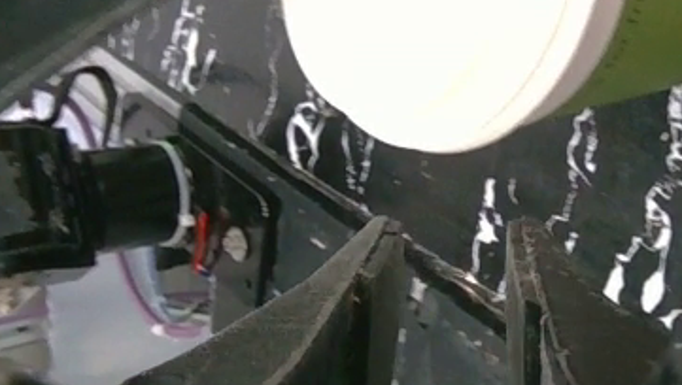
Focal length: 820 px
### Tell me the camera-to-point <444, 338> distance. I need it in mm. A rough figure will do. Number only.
359

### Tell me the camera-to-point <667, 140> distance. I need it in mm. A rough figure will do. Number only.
251

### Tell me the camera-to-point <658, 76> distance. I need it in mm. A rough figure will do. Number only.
185

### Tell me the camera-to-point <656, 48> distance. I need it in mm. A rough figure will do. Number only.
170

